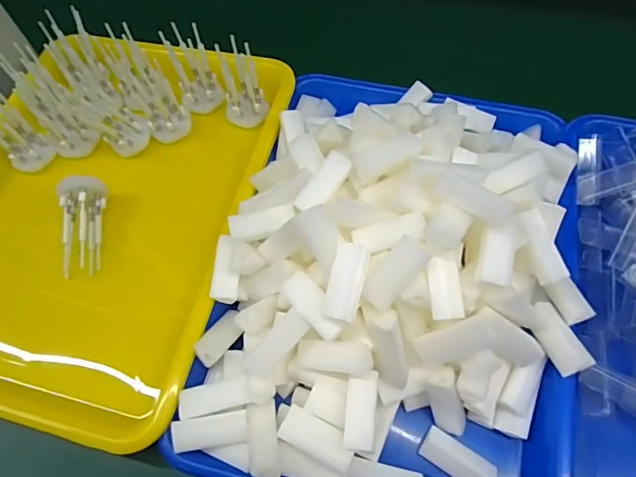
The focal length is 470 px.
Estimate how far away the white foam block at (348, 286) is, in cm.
27.3
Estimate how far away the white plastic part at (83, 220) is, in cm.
36.4
